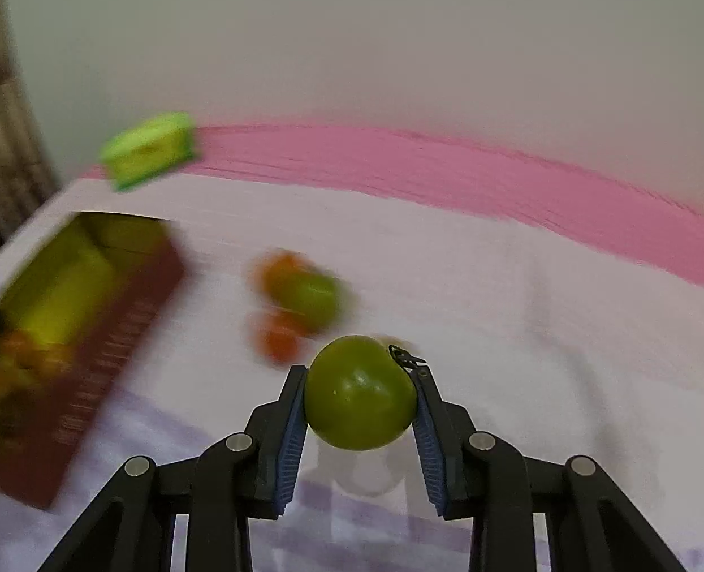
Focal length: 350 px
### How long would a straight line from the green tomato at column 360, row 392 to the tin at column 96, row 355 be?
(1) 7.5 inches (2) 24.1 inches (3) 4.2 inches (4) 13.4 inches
1

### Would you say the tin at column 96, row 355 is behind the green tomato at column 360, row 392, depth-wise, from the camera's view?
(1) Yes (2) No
1

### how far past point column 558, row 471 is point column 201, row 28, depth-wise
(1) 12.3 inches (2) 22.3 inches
1

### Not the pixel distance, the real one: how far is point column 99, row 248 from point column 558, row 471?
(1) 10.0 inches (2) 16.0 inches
2

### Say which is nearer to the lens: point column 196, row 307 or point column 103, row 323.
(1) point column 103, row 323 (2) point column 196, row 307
1

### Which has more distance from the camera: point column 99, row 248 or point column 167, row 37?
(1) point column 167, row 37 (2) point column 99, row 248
1

